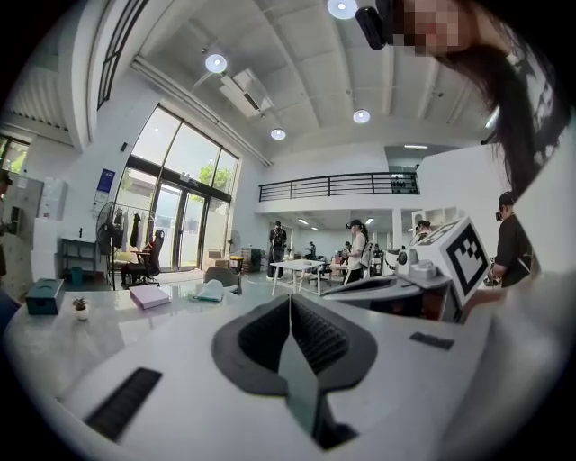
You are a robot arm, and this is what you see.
Q: depth check: the spot at pixel column 336, row 123 vs the spot at pixel column 169, row 246, which is farther
A: The spot at pixel column 336, row 123.
Q: depth check: the spot at pixel column 175, row 178 vs the spot at pixel column 326, row 142, which is farther
A: The spot at pixel column 326, row 142.
Q: depth check: the spot at pixel column 170, row 252 vs the spot at pixel column 337, row 125, which is farther
A: The spot at pixel column 337, row 125.
